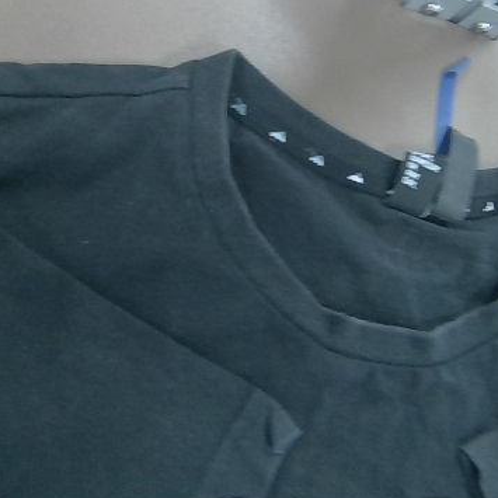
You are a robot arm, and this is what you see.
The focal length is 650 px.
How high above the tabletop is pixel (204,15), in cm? 0 cm.
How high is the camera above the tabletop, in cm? 25 cm.
